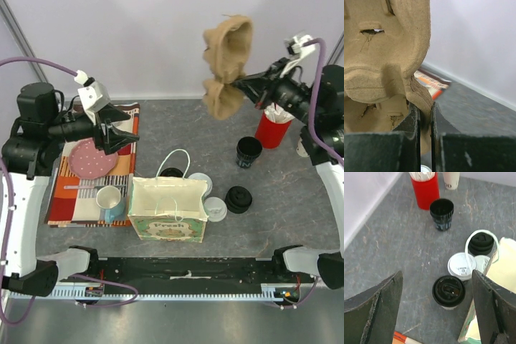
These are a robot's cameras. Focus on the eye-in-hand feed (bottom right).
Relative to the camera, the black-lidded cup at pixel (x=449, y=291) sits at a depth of 0.453 m.
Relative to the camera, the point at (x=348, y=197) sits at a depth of 0.688 m.
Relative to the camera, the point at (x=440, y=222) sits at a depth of 0.629 m.
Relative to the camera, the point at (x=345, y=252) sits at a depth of 0.707 m.
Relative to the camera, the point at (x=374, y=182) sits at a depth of 0.791 m.
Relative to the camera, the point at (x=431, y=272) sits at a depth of 0.618 m.
